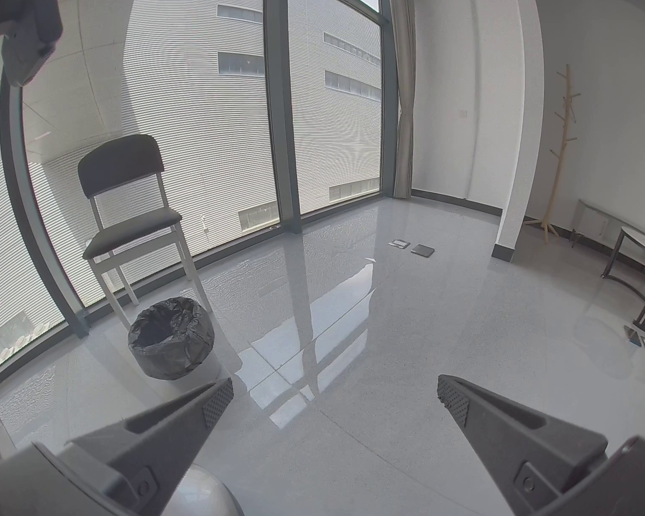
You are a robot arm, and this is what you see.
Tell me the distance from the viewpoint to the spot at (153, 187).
~3 ft

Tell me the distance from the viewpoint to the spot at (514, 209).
~3 ft

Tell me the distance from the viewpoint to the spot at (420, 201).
~8 ft

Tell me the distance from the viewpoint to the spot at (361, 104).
~6 ft

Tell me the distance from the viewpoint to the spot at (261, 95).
~4 ft

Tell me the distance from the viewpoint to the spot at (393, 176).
~8 ft

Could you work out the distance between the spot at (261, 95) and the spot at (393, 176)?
~6 ft

